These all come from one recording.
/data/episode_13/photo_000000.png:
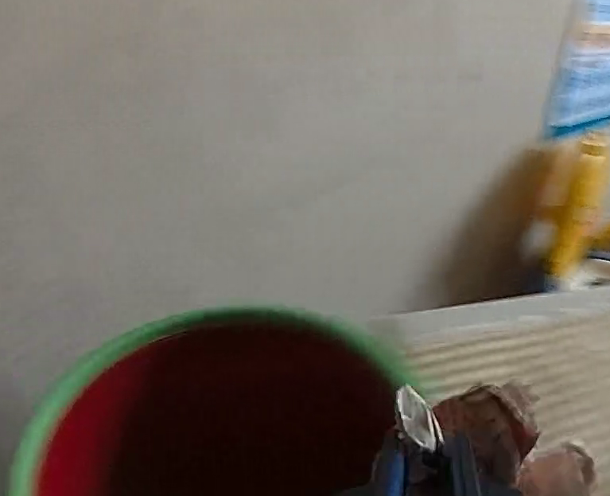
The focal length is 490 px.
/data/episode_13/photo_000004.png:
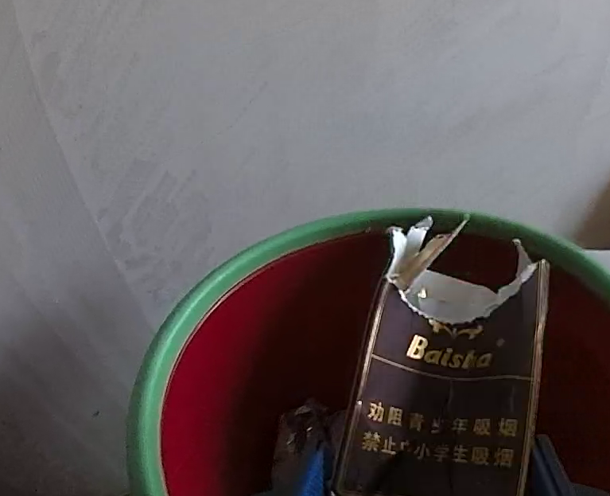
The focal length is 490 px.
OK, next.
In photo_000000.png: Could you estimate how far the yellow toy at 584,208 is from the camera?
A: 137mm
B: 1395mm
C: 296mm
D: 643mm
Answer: D
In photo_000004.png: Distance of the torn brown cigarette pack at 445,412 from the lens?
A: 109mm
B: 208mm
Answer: A
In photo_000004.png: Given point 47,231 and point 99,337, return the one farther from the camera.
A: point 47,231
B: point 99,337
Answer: B
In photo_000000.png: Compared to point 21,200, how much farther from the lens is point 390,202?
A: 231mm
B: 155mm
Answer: A
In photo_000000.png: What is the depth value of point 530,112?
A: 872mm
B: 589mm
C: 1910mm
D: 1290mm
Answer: B
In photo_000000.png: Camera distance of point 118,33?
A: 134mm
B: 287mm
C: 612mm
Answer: B
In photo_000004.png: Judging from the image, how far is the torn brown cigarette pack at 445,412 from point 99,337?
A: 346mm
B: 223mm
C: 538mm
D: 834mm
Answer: A
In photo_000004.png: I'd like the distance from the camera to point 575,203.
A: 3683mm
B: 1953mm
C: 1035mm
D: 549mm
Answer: D
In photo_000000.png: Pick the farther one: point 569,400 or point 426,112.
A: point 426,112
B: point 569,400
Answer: A
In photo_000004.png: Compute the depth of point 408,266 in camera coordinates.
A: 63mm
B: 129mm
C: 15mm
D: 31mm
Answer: B
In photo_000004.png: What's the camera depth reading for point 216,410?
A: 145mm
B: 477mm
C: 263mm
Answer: C
